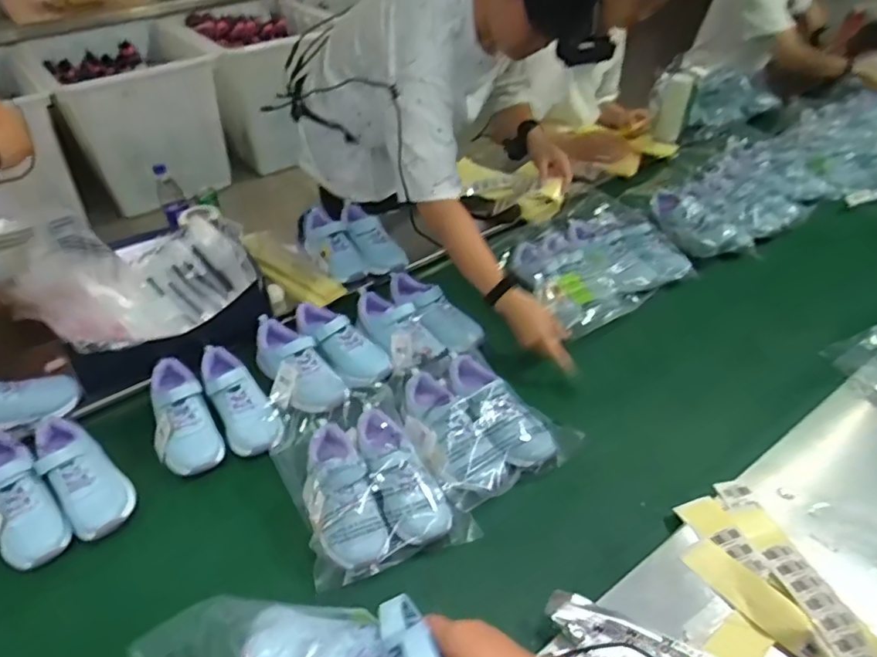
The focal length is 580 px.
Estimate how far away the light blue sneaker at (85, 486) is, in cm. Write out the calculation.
Edges: (48, 418), (114, 531)
Actual size parallel to the image plane ≈ 20.4 cm
Apparent size = √((114 - 48)² + (531 - 418)²) = 131 px
Depth = focal length × actual size / apparent size = 580 × 20.4 / 131 = 90.3 cm
